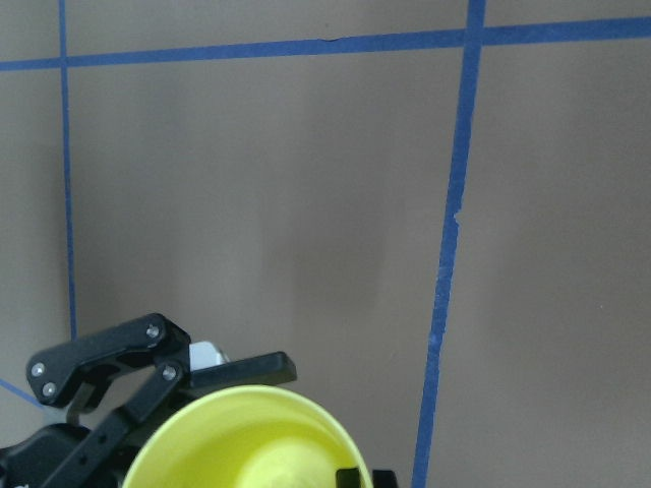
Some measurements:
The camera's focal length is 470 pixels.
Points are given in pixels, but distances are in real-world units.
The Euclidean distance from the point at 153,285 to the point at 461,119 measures 31 centimetres.
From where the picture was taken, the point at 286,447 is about 20 centimetres away.
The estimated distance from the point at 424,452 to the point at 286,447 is 16 centimetres.
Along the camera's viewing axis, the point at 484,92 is 27 centimetres out.
